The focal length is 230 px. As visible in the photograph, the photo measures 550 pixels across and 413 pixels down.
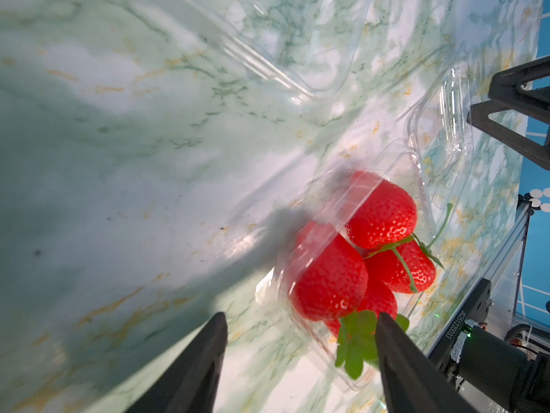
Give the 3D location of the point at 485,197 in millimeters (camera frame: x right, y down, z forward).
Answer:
(272, -10, 272)

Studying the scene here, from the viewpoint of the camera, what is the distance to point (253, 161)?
10.2cm

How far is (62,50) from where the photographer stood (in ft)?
0.220

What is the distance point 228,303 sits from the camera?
0.365 ft

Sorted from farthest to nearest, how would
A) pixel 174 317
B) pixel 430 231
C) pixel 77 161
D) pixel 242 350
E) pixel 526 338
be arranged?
pixel 526 338
pixel 430 231
pixel 242 350
pixel 174 317
pixel 77 161

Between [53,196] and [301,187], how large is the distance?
9.1cm

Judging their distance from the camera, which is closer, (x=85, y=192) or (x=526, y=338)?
(x=85, y=192)

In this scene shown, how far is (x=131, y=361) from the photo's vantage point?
0.095 metres

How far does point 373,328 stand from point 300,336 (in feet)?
0.155

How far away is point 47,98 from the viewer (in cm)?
6.8

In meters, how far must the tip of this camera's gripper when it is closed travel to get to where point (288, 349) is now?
0.052

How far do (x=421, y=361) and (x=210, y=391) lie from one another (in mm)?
72

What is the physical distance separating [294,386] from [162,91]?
6.45 inches

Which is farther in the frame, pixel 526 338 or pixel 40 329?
pixel 526 338

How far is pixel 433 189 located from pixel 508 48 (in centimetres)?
19.4

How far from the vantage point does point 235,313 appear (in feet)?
0.375

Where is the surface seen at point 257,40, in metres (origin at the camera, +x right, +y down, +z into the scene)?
(-0.007, -0.063, 0.091)

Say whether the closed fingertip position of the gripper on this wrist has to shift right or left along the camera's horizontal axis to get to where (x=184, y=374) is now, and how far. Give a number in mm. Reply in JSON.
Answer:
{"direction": "left", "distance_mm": 35}

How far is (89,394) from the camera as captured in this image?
0.298 feet

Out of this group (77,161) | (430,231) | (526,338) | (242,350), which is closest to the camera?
(77,161)

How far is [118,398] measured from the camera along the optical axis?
0.315 ft

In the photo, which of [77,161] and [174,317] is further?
[174,317]

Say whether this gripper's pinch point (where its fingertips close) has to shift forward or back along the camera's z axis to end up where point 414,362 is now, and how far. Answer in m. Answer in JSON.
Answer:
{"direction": "back", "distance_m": 0.030}

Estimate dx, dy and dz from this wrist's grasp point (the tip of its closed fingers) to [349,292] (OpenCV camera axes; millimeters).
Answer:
(28, -6, 17)

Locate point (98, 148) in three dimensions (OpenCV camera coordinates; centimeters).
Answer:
(-5.4, -1.7, 7.6)

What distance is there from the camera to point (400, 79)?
5.54 inches

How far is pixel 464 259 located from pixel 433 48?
23.8 centimetres
